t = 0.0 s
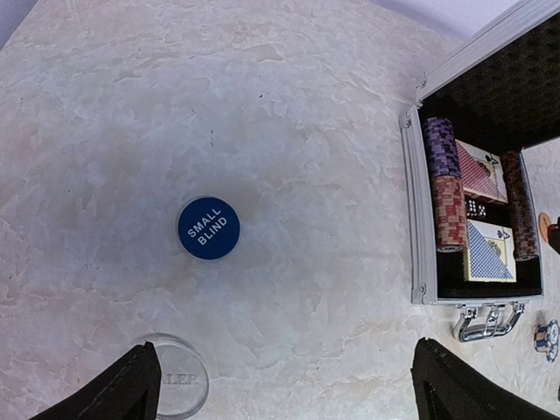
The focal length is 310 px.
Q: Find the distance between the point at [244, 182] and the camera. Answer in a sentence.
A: I'd estimate 10.1 inches.
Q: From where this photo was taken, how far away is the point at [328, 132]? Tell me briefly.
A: Close to 11.6 inches.
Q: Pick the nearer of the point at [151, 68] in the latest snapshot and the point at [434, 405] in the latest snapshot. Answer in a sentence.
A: The point at [434, 405] in the latest snapshot is nearer.
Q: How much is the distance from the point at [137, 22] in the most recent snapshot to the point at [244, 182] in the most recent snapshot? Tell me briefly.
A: Approximately 9.3 inches.
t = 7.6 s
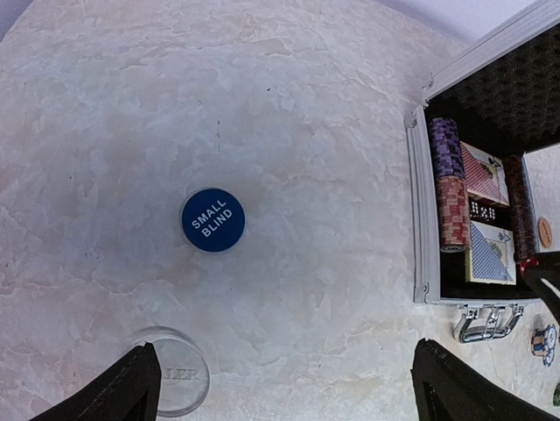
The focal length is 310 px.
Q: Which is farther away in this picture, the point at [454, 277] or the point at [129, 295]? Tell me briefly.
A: The point at [454, 277], I'd say.
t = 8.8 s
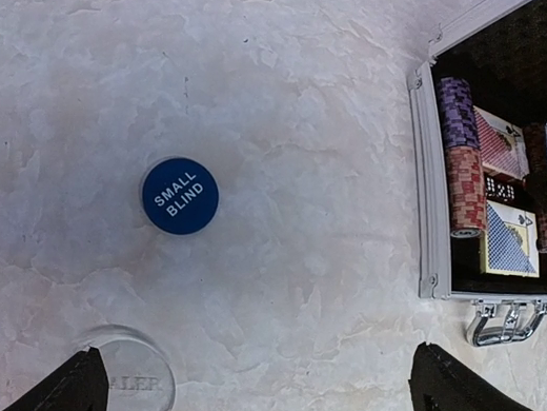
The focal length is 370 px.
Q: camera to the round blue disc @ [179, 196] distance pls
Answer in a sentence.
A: The round blue disc @ [179, 196] sits about 8.9 inches away.
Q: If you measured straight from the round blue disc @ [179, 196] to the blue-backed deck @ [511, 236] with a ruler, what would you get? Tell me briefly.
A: Close to 11.2 inches.
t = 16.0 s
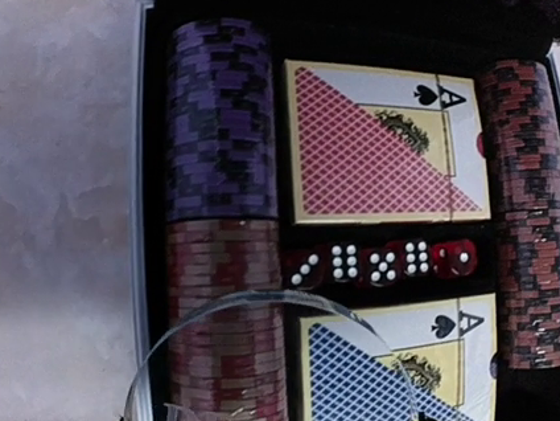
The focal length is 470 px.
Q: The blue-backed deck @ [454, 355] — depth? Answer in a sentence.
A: Its depth is about 6.9 inches.
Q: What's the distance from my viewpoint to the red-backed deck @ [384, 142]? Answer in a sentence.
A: It's about 7.1 inches away.
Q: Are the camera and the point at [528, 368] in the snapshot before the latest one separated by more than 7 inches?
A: Yep.
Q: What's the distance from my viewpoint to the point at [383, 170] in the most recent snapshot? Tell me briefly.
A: Approximately 7.0 inches.
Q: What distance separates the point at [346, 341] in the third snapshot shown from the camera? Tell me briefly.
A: Close to 9.5 inches.
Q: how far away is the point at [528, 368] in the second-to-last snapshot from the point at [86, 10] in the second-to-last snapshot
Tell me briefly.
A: 20.7 inches or so.
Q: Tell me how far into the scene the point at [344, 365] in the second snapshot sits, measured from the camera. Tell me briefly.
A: Somewhere near 8.9 inches.
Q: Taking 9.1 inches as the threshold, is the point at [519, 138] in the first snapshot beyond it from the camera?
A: Yep.
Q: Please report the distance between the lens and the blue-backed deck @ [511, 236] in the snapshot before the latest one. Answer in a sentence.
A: The blue-backed deck @ [511, 236] in the snapshot before the latest one sits about 11.4 inches away.
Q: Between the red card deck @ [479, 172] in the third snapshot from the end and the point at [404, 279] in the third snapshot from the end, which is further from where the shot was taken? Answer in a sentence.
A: The red card deck @ [479, 172] in the third snapshot from the end is the more distant one.
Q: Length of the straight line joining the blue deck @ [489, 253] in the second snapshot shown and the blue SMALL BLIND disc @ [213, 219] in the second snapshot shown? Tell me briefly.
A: ~11.0 inches
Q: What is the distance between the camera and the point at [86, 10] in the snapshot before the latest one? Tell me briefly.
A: Maybe 9.4 inches.
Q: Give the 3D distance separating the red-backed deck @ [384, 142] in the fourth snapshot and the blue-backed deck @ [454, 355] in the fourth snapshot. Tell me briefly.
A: approx 3.6 inches
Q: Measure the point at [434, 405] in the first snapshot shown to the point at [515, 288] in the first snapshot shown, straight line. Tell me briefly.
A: ~11.3 inches
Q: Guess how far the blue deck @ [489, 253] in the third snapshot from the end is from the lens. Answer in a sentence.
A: Its depth is about 10.8 inches.
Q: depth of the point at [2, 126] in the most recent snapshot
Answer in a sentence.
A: The camera is 6.6 inches from the point at [2, 126] in the most recent snapshot.
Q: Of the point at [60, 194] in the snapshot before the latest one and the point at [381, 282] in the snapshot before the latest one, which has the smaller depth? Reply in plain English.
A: The point at [60, 194] in the snapshot before the latest one, by the look of it.
